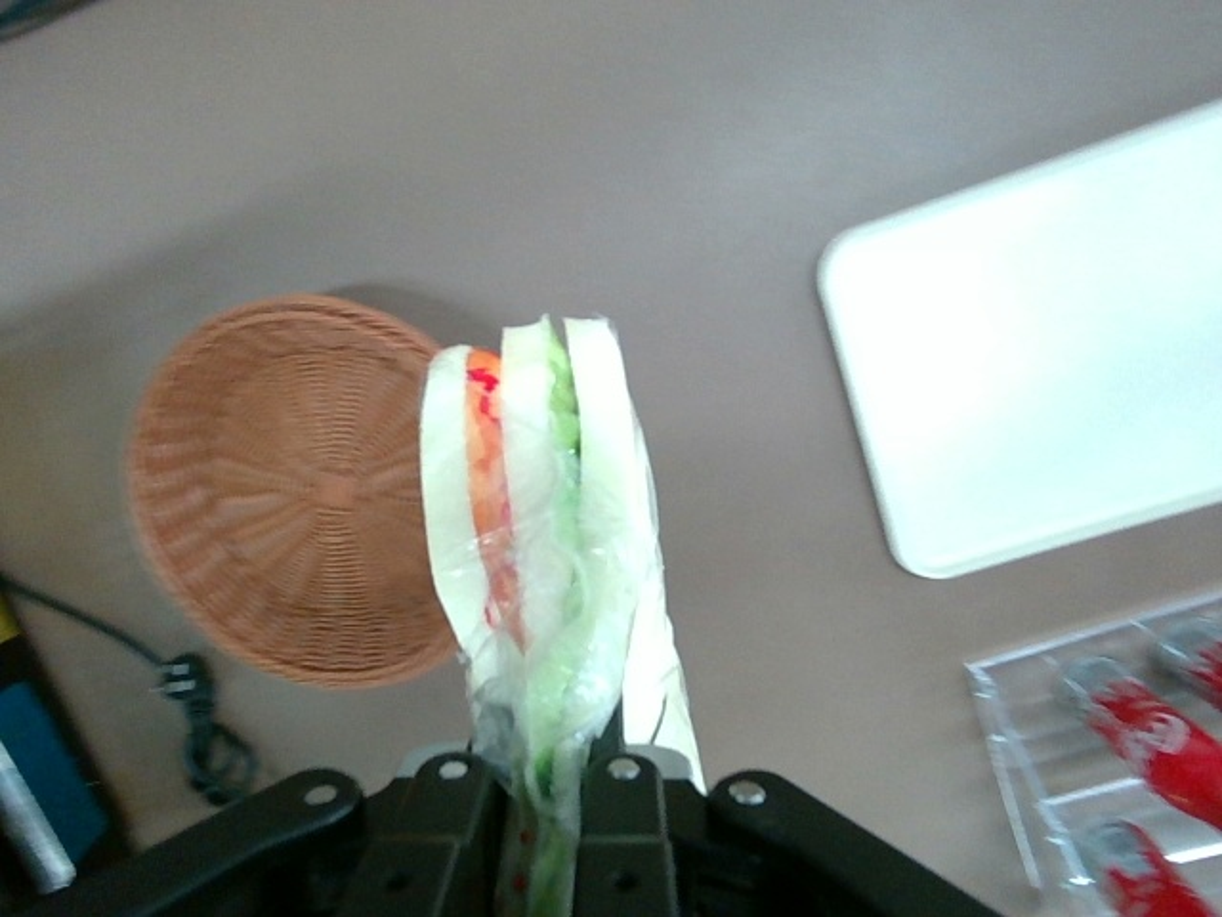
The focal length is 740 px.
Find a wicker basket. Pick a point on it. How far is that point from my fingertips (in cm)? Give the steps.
Where the fingertips would meet: pixel (561, 705), depth ≈ 16.3 cm
Wicker basket: pixel (273, 459), depth ≈ 57.3 cm
Forward = object depth - fingertip depth = 57.3 - 16.3 = 41.0 cm
Right of the fingertips ≈ -25.3 cm
Down from the fingertips ≈ -5.9 cm
Straight-line distance = √(forward² + right² + down²) = √(41.0² + (-25.3)² + (-5.9)²) = 48.5 cm
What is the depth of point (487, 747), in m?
0.12
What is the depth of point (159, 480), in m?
0.55
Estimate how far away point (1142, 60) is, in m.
0.48
